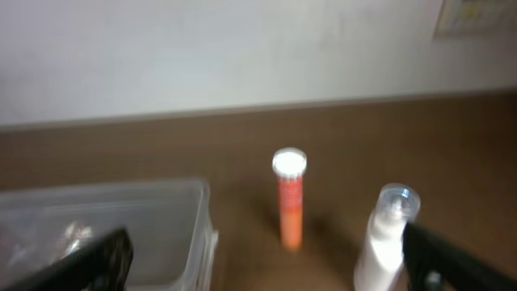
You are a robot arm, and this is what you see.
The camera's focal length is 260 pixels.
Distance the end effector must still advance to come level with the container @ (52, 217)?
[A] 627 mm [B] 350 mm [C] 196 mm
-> [C] 196 mm
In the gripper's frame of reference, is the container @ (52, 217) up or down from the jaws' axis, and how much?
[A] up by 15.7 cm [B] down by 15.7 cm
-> [B] down by 15.7 cm
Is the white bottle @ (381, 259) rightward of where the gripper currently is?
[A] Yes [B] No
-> [A] Yes
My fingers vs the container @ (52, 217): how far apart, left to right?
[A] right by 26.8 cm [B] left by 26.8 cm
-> [B] left by 26.8 cm
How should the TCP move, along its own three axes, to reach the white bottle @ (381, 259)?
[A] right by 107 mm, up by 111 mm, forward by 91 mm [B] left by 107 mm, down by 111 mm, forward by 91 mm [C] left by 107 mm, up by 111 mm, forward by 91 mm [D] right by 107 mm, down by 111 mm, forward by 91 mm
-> [D] right by 107 mm, down by 111 mm, forward by 91 mm
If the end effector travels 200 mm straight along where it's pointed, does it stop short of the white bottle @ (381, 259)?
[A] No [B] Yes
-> [A] No
